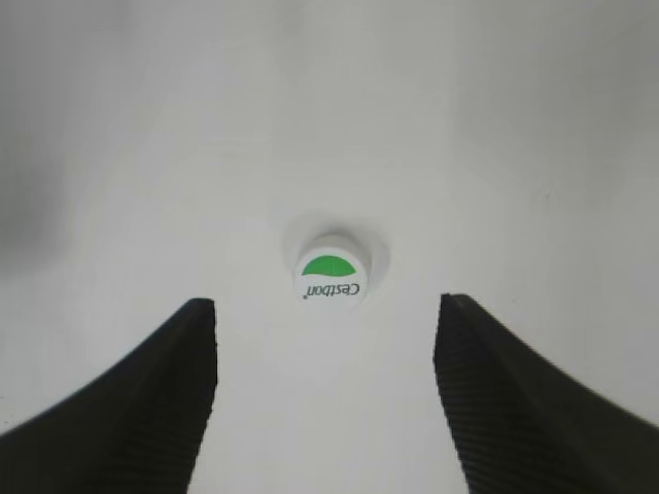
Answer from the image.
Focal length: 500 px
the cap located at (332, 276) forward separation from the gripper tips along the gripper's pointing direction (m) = 0.06
